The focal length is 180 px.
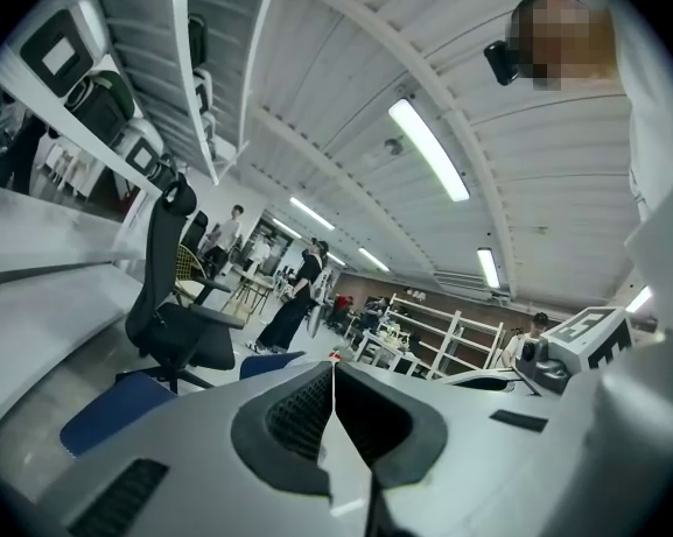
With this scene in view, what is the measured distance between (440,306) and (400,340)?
2.178 m

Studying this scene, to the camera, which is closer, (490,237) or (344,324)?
(490,237)

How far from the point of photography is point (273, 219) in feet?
15.088

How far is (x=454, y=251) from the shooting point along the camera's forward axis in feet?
10.231

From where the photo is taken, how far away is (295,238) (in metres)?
4.710

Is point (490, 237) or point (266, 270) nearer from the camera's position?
point (490, 237)

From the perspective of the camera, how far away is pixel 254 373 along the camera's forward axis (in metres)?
0.447

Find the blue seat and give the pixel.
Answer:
(105, 412)

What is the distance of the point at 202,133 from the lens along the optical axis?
0.719 metres

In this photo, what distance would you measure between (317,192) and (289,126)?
5.221 ft

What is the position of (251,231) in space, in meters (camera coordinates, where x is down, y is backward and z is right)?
(-1.082, -4.672, -2.416)

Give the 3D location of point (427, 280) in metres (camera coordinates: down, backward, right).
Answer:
(0.296, -4.384, 2.410)

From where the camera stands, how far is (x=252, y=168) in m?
3.802

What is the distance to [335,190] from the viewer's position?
10.915 ft

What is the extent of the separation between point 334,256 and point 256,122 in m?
3.403

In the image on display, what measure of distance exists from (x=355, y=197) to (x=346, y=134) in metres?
1.073

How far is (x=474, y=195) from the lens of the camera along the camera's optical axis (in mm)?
1811

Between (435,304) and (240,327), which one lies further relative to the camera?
(435,304)
